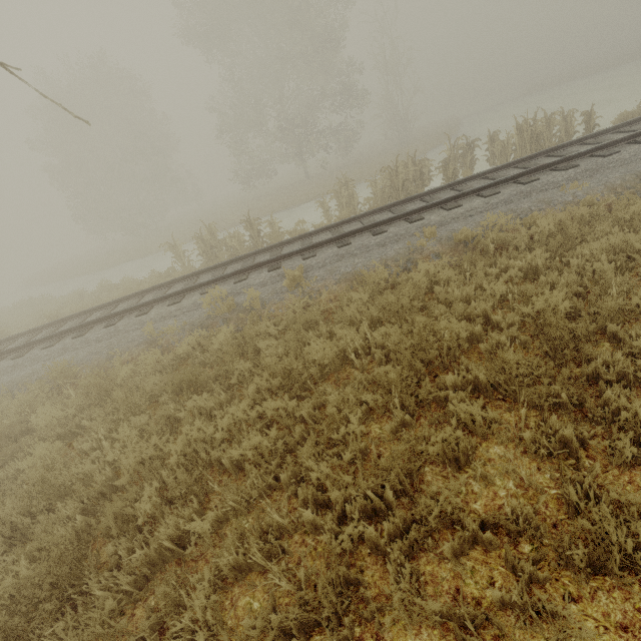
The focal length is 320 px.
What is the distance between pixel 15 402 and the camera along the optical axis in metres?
6.49

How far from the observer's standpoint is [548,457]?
3096 mm

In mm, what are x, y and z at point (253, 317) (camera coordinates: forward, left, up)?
(7328, 1523, 57)

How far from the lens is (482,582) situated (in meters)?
2.47

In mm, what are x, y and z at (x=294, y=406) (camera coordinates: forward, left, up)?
(4219, 336, -1127)

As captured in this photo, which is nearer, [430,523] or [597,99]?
[430,523]

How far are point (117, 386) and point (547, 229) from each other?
8.87 m

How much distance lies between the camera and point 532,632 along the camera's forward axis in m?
2.18

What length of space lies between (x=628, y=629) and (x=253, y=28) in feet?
113

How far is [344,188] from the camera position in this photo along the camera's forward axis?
46.2 ft

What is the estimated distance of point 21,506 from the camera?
4.16m

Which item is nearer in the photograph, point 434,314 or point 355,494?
point 355,494

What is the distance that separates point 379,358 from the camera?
4.95m

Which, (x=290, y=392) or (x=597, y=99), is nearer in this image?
(x=290, y=392)

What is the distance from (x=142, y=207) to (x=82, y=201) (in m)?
8.29

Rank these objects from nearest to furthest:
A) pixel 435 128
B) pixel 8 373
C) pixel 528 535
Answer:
pixel 528 535 < pixel 8 373 < pixel 435 128

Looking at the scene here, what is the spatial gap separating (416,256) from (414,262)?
18 cm

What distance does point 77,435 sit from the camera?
605 cm

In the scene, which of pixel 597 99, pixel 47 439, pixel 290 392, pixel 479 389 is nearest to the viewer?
pixel 479 389

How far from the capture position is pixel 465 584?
98.3 inches

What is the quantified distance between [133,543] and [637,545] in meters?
4.54

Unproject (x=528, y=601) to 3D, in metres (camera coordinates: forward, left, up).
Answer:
(2.16, -1.40, -1.89)
